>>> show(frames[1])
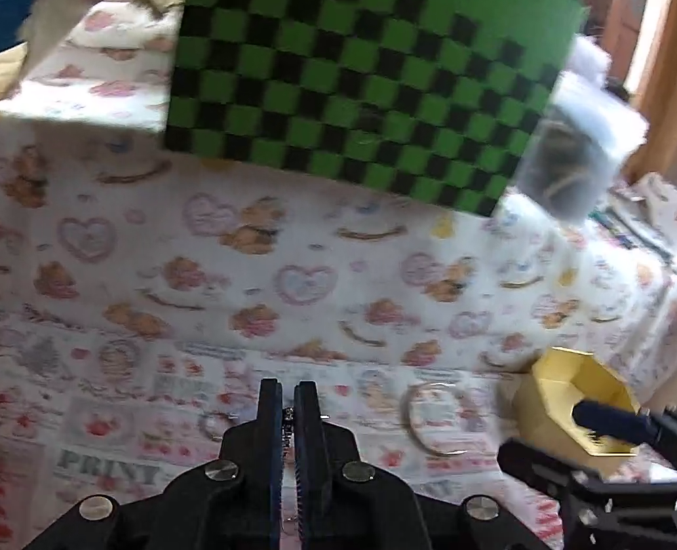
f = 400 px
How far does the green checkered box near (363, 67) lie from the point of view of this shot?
The depth is 5.8 inches.

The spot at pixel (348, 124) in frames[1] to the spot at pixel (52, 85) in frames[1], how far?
That's roughly 7.6 inches.

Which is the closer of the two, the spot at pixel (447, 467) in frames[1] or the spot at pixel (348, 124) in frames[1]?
Closer: the spot at pixel (348, 124) in frames[1]

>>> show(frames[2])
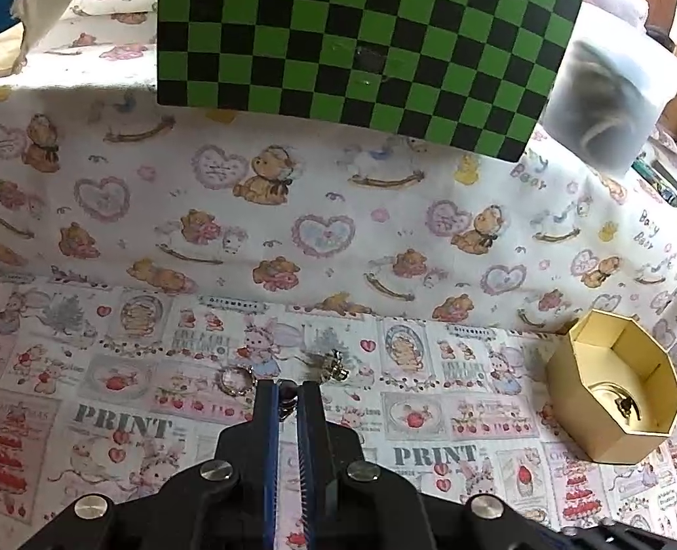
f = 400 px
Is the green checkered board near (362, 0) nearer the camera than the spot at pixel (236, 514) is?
No.

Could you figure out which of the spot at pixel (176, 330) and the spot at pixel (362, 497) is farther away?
The spot at pixel (176, 330) is further.

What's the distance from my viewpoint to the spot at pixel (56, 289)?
Approximately 8.9 inches.

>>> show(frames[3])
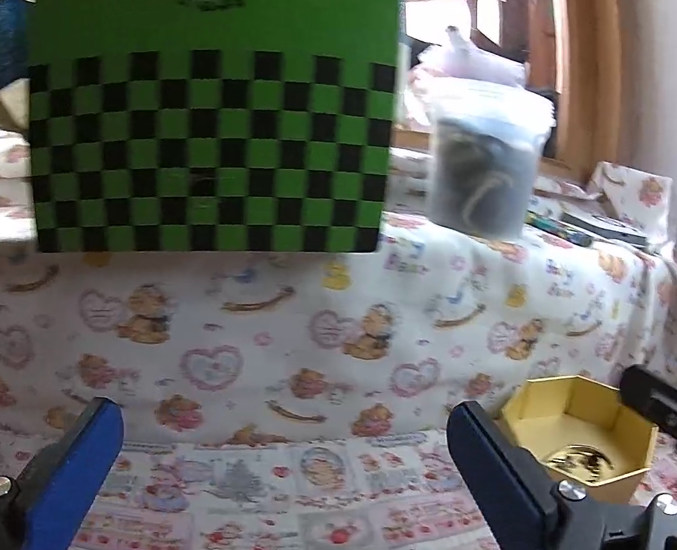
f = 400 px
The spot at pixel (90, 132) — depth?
The depth is 5.6 inches.

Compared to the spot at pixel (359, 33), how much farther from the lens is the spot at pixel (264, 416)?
Estimated 3.5 inches.

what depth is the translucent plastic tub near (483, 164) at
The depth is 9.6 inches.

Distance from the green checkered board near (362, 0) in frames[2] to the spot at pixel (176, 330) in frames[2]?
approx 8.0 inches

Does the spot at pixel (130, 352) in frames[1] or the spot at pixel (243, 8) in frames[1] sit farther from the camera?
Looks like the spot at pixel (130, 352) in frames[1].

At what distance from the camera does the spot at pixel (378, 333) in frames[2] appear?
About 10.5 inches from the camera.

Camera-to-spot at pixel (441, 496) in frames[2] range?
Looks like 7.5 inches.

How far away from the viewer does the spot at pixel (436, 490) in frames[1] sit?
8.6 inches, roughly.

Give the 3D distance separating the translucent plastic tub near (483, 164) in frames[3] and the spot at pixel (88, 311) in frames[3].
It's about 10.0 inches.

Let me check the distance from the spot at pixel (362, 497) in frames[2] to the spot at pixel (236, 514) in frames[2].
Just about 1.0 inches.

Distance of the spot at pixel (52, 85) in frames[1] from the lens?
It's roughly 7.4 inches from the lens.

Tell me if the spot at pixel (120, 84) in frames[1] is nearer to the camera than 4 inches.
No.

